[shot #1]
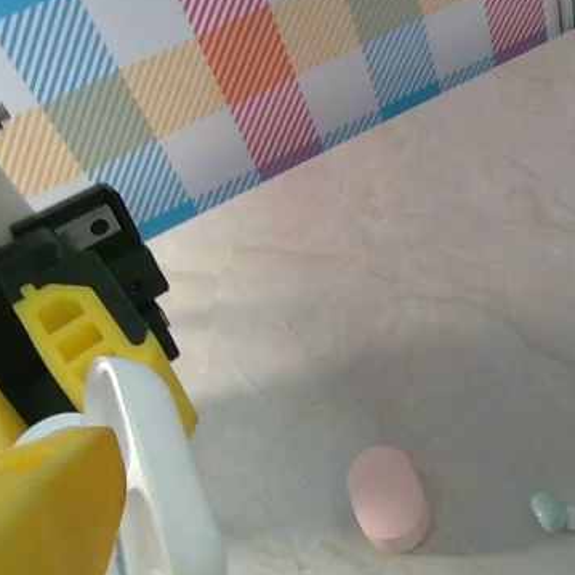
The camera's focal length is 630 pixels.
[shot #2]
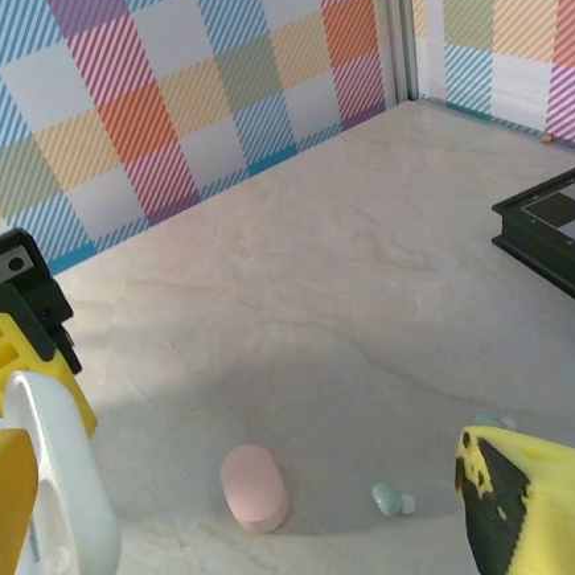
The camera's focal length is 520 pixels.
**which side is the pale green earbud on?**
right

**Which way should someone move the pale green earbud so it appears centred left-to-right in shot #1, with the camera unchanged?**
left

